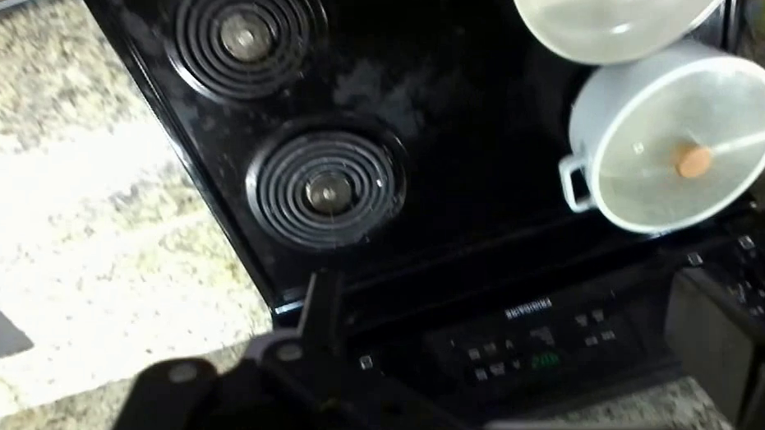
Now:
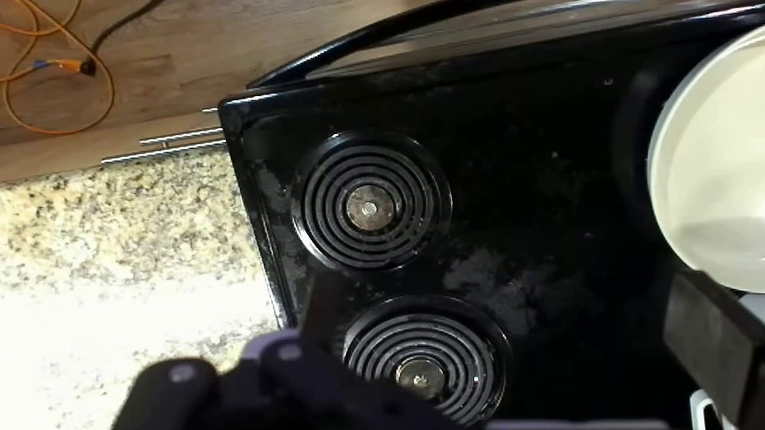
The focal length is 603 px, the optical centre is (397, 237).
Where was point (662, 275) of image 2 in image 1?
[531, 61]
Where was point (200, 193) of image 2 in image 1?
[64, 46]
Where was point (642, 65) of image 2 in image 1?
out of view
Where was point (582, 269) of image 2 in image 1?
[459, 64]
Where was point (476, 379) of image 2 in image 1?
[379, 182]
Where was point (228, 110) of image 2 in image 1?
out of view
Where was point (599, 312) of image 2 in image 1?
[479, 102]
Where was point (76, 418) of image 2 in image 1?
[12, 288]
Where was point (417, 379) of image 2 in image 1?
[326, 193]
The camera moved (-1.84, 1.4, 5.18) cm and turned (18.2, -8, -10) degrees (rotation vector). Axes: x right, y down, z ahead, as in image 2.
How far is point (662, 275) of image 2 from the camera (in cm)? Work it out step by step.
Match in image 1: (531, 61)
Lens distortion: small
Corrected for the turn = (531, 61) rotated by (-18.2, 8, 10) degrees = (629, 287)
Disparity in x = 629 − 662 = -33 px
Pixels from centre = 629 − 397 = 232 px
Depth = (focal length × move right − pixels from centre × move ahead) ÷ disparity = (603 × (-1.84) − 232 × 5.18) ÷ (-33) = (-1109.52 − 1201.76) ÷ (-33) = -2311.28 ÷ (-33) = 70.0 cm
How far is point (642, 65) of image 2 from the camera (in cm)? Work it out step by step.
Match in image 1: out of view, so can't triangulate
Estimated depth ≈ 60.5 cm
